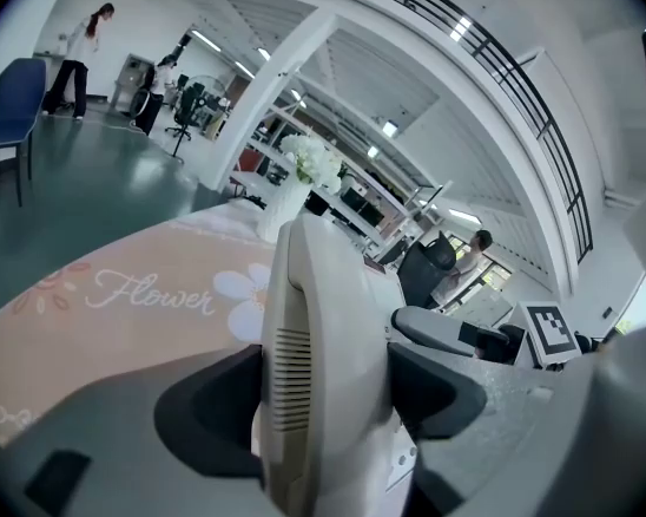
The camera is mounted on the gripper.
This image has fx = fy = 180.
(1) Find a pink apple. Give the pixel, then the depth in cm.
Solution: I can't see the pink apple here.
